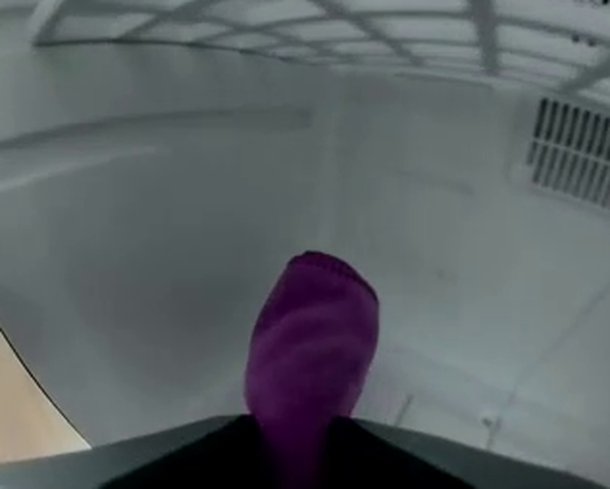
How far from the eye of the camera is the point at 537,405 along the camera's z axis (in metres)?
0.154

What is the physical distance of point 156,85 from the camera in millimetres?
95

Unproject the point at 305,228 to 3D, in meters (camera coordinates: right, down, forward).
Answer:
(0.000, -0.011, 0.199)

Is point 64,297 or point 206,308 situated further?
point 206,308

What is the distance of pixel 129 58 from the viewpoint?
83 millimetres

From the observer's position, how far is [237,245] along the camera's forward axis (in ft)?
0.511

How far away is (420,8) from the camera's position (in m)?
0.060

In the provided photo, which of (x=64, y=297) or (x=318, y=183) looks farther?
(x=318, y=183)

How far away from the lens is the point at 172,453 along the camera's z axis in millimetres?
56

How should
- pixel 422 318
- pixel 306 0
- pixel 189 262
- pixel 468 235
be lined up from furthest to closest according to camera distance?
pixel 422 318 → pixel 468 235 → pixel 189 262 → pixel 306 0

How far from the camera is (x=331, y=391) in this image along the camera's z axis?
9.7cm

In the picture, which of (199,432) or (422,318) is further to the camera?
(422,318)

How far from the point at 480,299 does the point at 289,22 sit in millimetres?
179

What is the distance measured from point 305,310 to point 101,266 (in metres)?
0.082

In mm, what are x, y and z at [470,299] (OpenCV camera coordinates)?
(107, 34, 171)

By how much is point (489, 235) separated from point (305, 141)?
12.4 centimetres

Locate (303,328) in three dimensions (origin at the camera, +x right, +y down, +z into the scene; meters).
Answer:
(-0.001, 0.031, 0.106)

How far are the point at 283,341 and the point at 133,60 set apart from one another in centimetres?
11.6

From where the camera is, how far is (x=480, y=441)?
0.143 m

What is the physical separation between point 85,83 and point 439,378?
0.804 ft

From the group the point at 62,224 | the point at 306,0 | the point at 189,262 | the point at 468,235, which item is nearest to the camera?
the point at 306,0

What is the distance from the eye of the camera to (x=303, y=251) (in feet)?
0.669

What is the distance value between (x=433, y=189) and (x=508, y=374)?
13.7 cm
